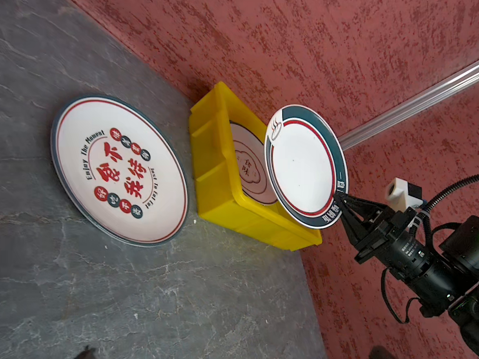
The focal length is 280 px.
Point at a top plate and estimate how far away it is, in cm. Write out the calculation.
Location: (304, 156)
Edges: (294, 104), (318, 228)
Size in the image = √((318 - 294)² + (228 - 104)²) = 126 px
Physical size ≈ 18.0 cm
Depth = focal length × physical size / size in the image = 280 × 18.0 / 126 = 40.0 cm
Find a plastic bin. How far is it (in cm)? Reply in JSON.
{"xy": [225, 207], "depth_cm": 44.4}
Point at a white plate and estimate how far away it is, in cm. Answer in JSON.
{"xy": [119, 173], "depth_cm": 36.3}
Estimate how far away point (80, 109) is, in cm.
33.1
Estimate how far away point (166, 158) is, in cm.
43.8
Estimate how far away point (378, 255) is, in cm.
40.7
